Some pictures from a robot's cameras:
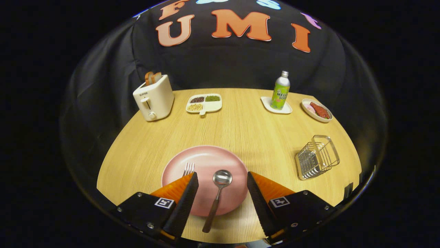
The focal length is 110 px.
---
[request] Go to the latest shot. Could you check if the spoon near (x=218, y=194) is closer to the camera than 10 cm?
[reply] nope
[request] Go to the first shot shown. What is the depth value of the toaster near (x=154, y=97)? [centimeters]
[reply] 35.3 cm
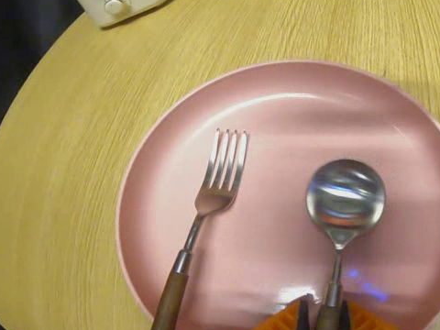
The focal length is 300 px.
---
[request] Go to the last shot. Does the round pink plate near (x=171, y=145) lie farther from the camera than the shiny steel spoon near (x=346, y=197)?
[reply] yep
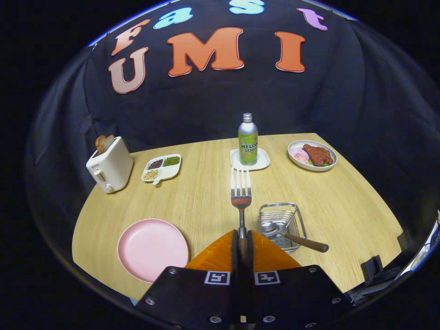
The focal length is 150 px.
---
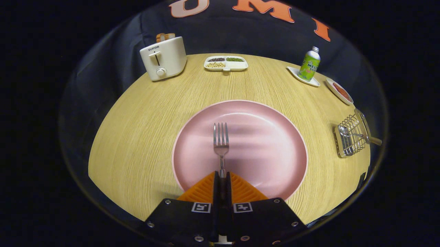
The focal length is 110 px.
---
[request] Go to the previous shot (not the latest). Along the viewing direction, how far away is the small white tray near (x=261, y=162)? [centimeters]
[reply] 51.4 cm
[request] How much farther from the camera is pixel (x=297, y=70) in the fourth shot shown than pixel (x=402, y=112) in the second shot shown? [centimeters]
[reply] 21.9 cm
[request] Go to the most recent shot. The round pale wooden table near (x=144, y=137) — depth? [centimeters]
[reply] 20.5 cm
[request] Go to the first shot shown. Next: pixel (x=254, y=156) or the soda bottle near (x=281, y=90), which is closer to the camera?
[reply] pixel (x=254, y=156)
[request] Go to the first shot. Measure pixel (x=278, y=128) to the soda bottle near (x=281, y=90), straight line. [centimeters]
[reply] 17.5 cm
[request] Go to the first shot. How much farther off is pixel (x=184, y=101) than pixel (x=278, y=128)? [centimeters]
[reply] 16.8 cm
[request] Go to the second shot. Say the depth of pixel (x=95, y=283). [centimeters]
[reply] 21.8 cm
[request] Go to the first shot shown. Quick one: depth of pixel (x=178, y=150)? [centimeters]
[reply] 32.5 cm
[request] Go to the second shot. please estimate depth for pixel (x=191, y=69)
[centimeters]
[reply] 27.3 cm
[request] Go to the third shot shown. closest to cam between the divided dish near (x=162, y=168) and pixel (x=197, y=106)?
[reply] the divided dish near (x=162, y=168)
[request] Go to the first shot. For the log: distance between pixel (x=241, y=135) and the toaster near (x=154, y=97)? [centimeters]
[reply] 36.0 cm
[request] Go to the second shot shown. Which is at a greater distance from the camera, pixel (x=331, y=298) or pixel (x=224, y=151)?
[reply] pixel (x=224, y=151)
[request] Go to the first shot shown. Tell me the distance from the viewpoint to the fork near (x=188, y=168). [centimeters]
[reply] 27.1 cm
